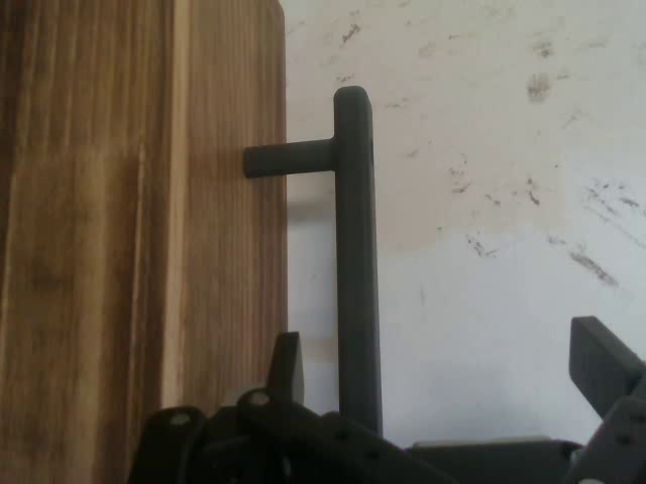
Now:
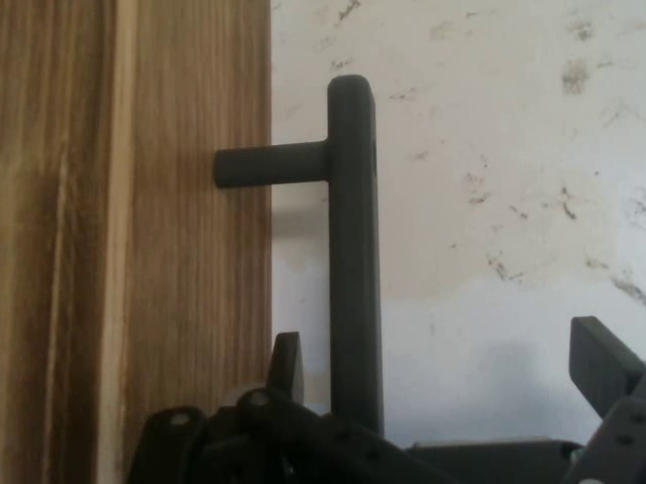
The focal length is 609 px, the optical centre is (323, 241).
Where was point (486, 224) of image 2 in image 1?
[466, 210]
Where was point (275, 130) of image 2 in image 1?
[289, 132]
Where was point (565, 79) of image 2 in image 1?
[530, 89]
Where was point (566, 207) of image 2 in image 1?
[532, 194]
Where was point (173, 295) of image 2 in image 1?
[215, 257]
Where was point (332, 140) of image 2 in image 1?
[337, 138]
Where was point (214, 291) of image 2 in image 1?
[244, 260]
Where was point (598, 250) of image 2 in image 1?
[558, 229]
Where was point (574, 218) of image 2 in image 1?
[538, 203]
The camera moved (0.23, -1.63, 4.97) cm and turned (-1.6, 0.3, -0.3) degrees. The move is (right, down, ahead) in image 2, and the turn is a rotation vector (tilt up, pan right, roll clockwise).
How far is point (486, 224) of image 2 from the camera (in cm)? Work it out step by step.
In image 1: (466, 210)
Lens distortion: small
Without the rotation = (466, 210) rotated by (1.6, -0.3, 0.3) degrees = (463, 194)
Parallax in y = 194 − 224 = -30 px
Pixels from centre = 194 − 241 = -47 px
Depth = (focal length × move down − pixels from centre × move ahead) ÷ parallax = (609 × (-1.63) − (-47) × 4.97) ÷ (-30) = (-992.67 − (-233.59)) ÷ (-30) = -759.08 ÷ (-30) = 25.3 cm
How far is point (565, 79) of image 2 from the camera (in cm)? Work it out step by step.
In image 1: (530, 89)
Lens distortion: small
Without the rotation = (530, 89) rotated by (1.6, -0.3, 0.3) degrees = (529, 72)
Parallax in x = 529 − 565 = -36 px
Pixels from centre = 529 − 323 = 206 px
Depth = (focal length × move right − pixels from centre × move ahead) ÷ parallax = (609 × 0.23 − 206 × 4.97) ÷ (-36) = (140.07 − 1023.82) ÷ (-36) = -883.75 ÷ (-36) = 24.5 cm
